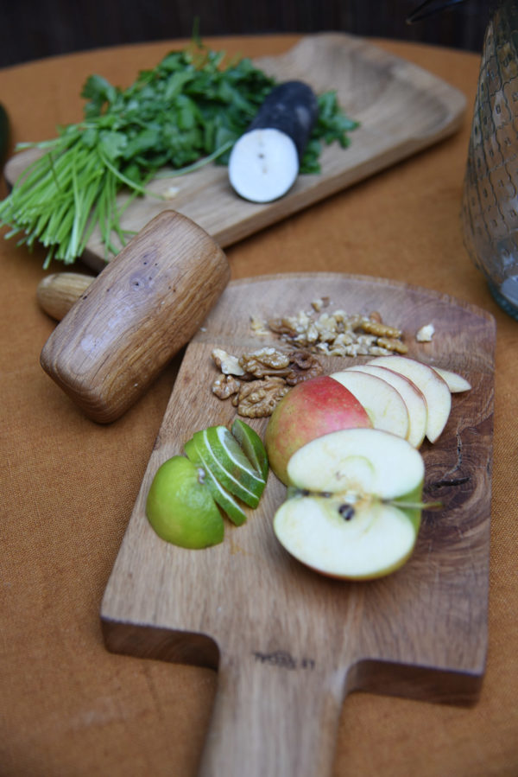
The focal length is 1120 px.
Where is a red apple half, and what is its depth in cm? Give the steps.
Pixel: (310, 418)
Edge pixels: (266, 450), (349, 391)
Size in pixels = sqrt((349 - 266)^2 + (450 - 391)^2) = 102 px
Actual size ≈ 5.3 cm
Depth = focal length * actual size / size in pixels = 1120 * 5.3 / 102 = 58.2 cm
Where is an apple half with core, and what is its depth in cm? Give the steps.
Pixel: (353, 503)
Edge pixels: (313, 569), (394, 436)
Size in pixels = sqrt((394 - 313)^2 + (569 - 436)^2) = 156 px
Actual size ≈ 7.5 cm
Depth = focal length * actual size / size in pixels = 1120 * 7.5 / 156 = 53.8 cm
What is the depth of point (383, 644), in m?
0.537
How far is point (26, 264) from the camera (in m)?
0.782
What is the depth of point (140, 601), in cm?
55.2
